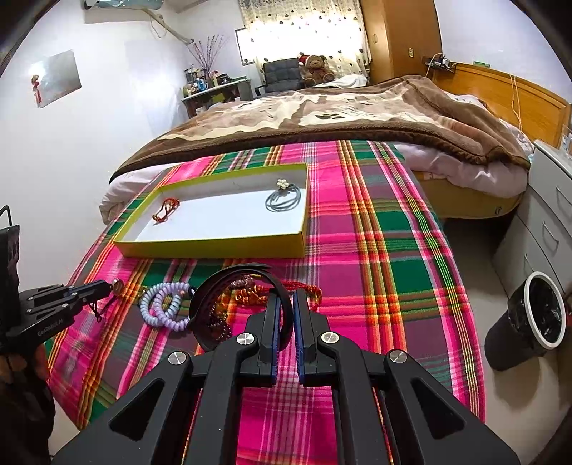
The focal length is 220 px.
Looking at this photo, what's the depth of point (149, 282)?
A. 331 millimetres
B. 230 millimetres
C. 160 millimetres
Answer: B
Looking at this photo, what's the depth of point (321, 95)?
A. 798 millimetres
B. 1381 millimetres
Answer: B
Looking at this photo, what's the depth of the black plastic headband at (228, 277)?
A. 134 millimetres
B. 85 millimetres
Answer: A
Looking at this photo, what's the depth of point (239, 358)?
A. 66 millimetres
B. 41 millimetres
Answer: A
Looking at this photo, what's the depth of point (429, 138)?
A. 457 millimetres
B. 181 millimetres
C. 288 millimetres
Answer: A
Looking at this photo, what's the depth of point (159, 360)?
A. 155 millimetres
B. 94 millimetres
Answer: A
